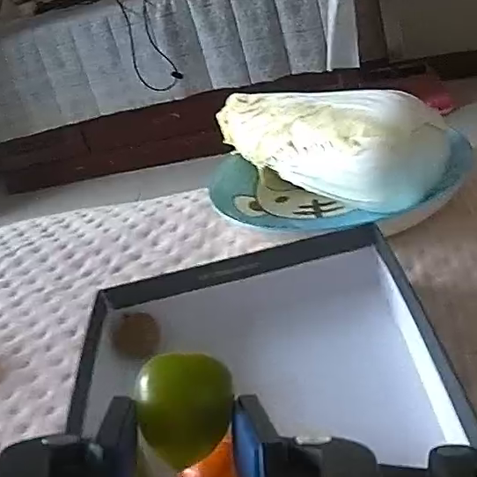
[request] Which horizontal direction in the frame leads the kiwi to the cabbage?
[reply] right
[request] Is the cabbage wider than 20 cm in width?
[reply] no
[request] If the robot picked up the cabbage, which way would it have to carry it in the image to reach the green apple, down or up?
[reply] down
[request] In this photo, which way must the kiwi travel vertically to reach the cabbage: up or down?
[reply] up
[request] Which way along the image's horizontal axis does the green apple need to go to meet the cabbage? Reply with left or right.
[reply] right
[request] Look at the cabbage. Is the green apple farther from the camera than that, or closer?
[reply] closer
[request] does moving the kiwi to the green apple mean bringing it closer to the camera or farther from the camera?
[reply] closer
